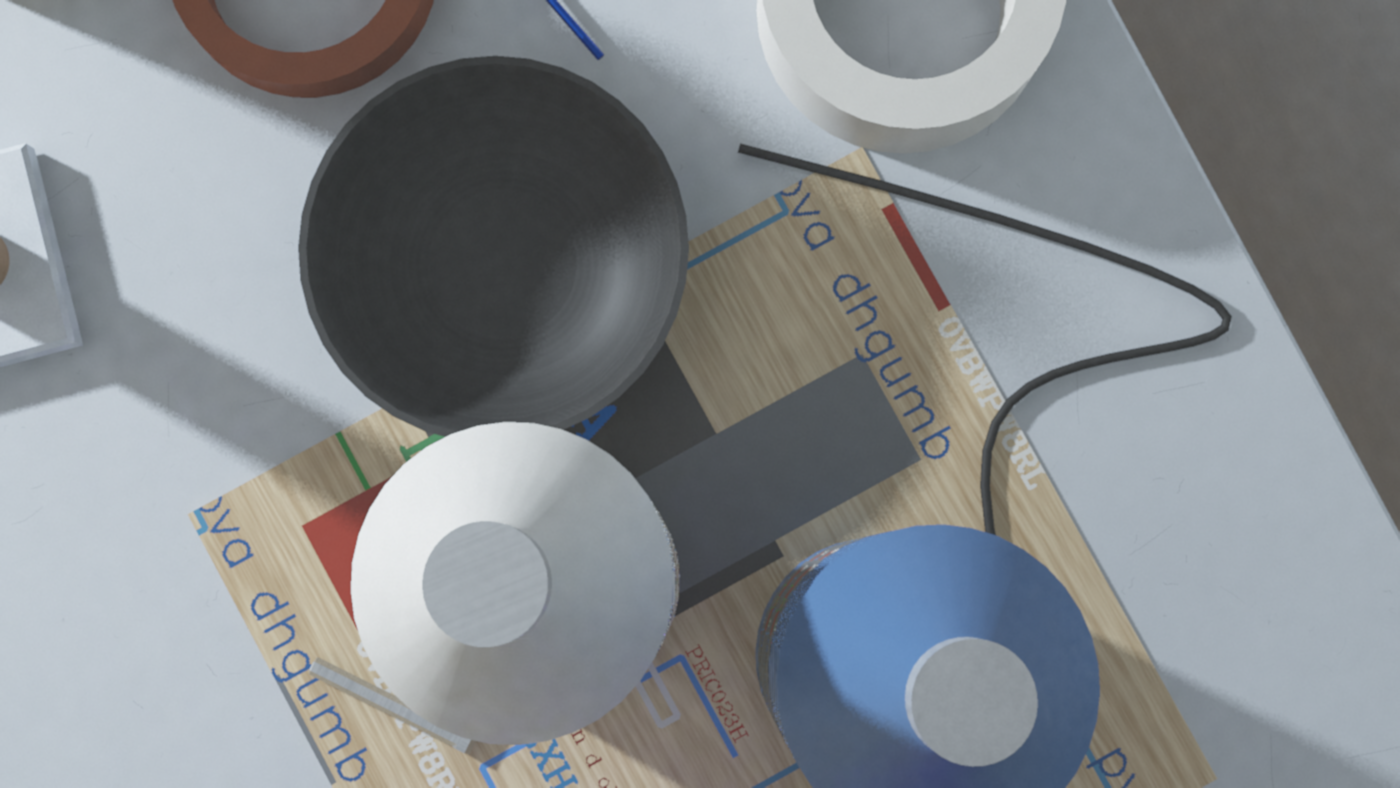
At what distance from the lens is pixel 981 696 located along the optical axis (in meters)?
0.53

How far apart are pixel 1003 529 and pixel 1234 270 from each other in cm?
13.3

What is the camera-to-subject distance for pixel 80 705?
2.749 feet

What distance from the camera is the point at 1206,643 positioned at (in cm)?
84.0

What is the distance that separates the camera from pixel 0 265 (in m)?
0.83

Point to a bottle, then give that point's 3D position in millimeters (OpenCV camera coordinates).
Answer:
[513,583], at (-44, 45, 531)

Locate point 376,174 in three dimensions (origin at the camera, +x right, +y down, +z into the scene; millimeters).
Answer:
(-121, -82, 834)

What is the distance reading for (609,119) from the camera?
32.33 inches

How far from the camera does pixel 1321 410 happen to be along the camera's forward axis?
0.85m

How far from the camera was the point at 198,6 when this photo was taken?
2.740 ft

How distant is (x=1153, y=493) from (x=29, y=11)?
0.47m

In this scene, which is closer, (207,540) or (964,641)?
(964,641)

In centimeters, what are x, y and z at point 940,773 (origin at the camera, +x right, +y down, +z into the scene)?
(6.0, 9.5, 56.0)

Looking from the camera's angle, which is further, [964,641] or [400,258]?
[400,258]

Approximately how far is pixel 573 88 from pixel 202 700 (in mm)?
268

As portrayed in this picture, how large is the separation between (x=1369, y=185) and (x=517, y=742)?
0.76m

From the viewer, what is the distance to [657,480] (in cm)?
84.4
